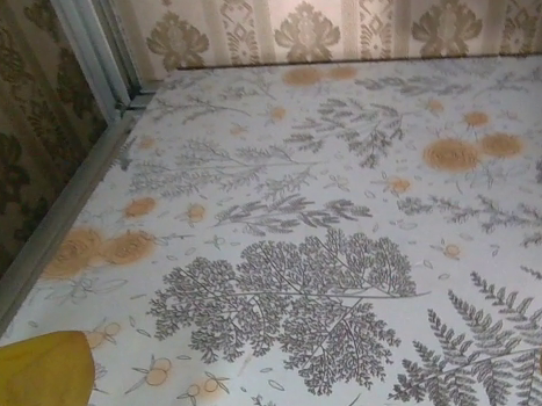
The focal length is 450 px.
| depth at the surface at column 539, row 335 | 22.4 centimeters |
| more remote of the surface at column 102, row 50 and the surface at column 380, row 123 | The surface at column 102, row 50 |
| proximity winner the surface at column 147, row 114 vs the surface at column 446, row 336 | The surface at column 446, row 336 |
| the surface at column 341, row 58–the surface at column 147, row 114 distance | 20.9 centimeters |
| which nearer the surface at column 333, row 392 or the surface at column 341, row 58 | The surface at column 333, row 392 |
